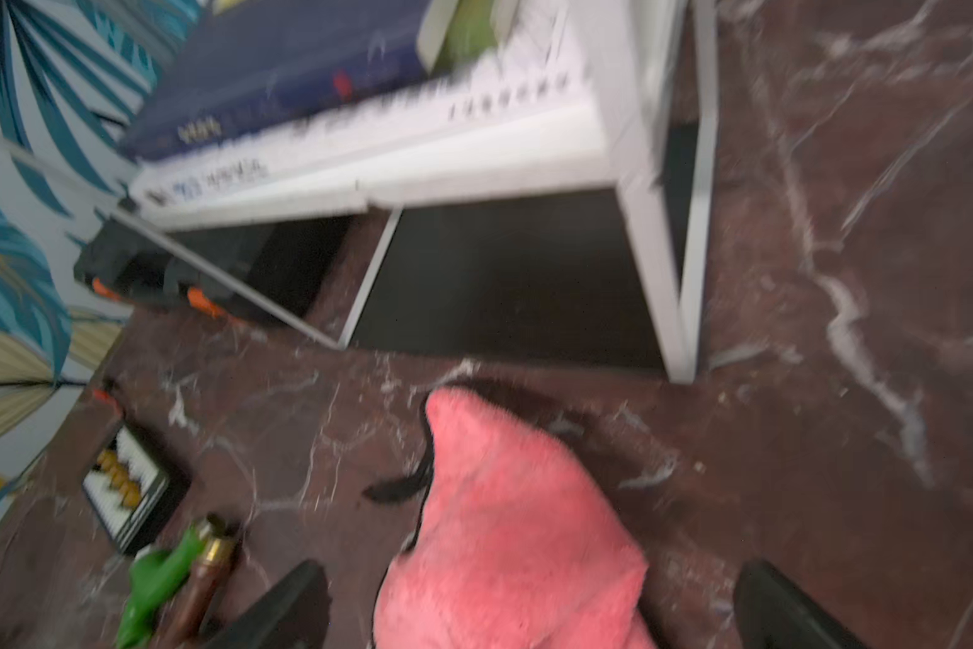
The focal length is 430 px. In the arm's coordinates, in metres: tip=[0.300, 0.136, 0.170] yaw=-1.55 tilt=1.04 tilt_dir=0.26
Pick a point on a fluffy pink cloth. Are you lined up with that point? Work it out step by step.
Fluffy pink cloth: pixel (512, 634)
Where the gripper would land if it went straight down: (631, 596)
Gap right in the picture ≈ -0.048 m
Gap up in the picture ≈ -0.014 m
Picture right, in the arm's axes = (cos(yaw), sin(yaw)) = (cos(-1.55), sin(-1.55)) = (0.021, -1.000)
Picture up, in the arm's axes = (-sin(yaw), cos(yaw)) = (1.000, 0.021)
Move = gap right × picture right + gap up × picture up = -0.048 × (0.021, -1.000) + (-0.014) × (1.000, 0.021) = (-0.015, 0.048) m
Target = tip + move = (0.300, 0.136) + (-0.015, 0.048) = (0.285, 0.184) m
Distance to move = √((-0.015)² + 0.048²) = 0.050 m
Lined up (within 0.02 m)? 0.050 ≥ 0.02, so no
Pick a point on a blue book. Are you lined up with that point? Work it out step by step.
Blue book: pixel (307, 38)
Where the gripper would land if it went straight down: (631, 596)
Gap right in the picture ≈ -0.072 m
Gap up in the picture ≈ 0.166 m
Picture right, in the arm's axes = (cos(yaw), sin(yaw)) = (cos(-1.55), sin(-1.55)) = (0.021, -1.000)
Picture up, in the arm's axes = (-sin(yaw), cos(yaw)) = (1.000, 0.021)
Move = gap right × picture right + gap up × picture up = -0.072 × (0.021, -1.000) + 0.166 × (1.000, 0.021) = (0.164, 0.075) m
Target = tip + move = (0.300, 0.136) + (0.164, 0.075) = (0.464, 0.211) m
Distance to move = √(0.164² + 0.075²) = 0.180 m
Lined up (within 0.02 m)? 0.180 ≥ 0.02, so no
